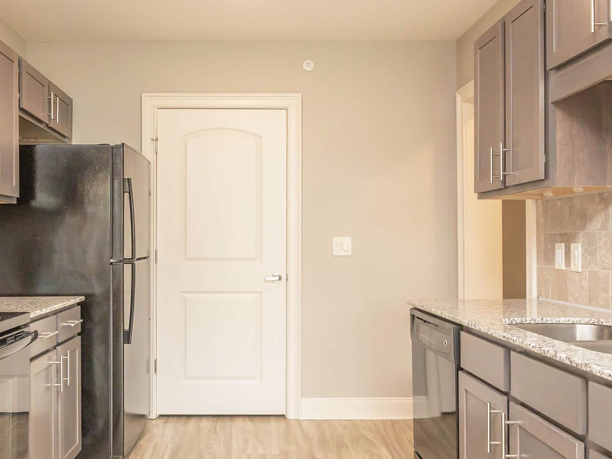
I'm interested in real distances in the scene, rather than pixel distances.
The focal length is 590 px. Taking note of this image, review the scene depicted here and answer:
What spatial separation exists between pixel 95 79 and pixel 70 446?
236 centimetres

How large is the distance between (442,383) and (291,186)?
184 centimetres

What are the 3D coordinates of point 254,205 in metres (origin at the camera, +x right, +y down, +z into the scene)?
(-0.36, -0.16, 3.93)

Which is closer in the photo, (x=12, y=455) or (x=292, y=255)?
(x=12, y=455)

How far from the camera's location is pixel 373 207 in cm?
401

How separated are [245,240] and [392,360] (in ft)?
4.18

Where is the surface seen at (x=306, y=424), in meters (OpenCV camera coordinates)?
(-0.01, 1.27, 3.79)

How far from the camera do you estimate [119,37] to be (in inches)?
148

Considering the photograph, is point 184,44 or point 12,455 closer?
point 12,455

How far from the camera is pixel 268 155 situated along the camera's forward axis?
13.0ft

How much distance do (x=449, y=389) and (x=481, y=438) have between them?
316mm

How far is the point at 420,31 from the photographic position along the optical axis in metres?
3.91

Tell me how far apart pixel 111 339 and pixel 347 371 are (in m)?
1.66

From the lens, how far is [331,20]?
3.64m

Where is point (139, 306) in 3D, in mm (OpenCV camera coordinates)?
(-972, 446, 3303)

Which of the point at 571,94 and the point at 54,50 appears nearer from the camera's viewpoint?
the point at 571,94

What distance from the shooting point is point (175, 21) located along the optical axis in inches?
139

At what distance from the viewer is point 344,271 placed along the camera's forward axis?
398 cm

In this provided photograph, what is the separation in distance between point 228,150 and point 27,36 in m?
1.51

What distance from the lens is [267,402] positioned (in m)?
3.91

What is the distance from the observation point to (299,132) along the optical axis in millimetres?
3947
